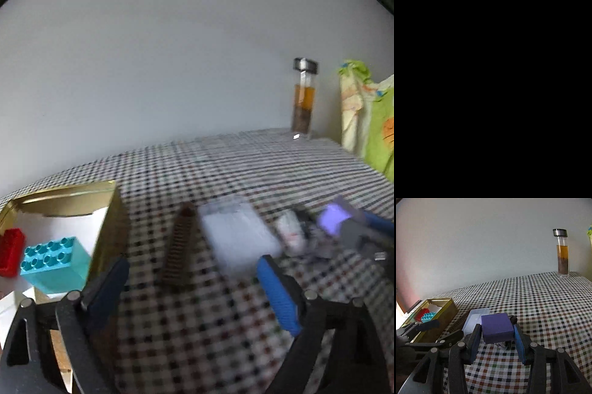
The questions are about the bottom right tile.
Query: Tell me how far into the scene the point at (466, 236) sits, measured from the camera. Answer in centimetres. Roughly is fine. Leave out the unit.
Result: 36
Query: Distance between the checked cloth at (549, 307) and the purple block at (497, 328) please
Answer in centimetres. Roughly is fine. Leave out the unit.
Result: 17
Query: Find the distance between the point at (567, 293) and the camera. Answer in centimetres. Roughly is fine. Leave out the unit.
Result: 23
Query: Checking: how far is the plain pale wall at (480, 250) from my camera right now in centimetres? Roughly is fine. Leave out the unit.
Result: 40
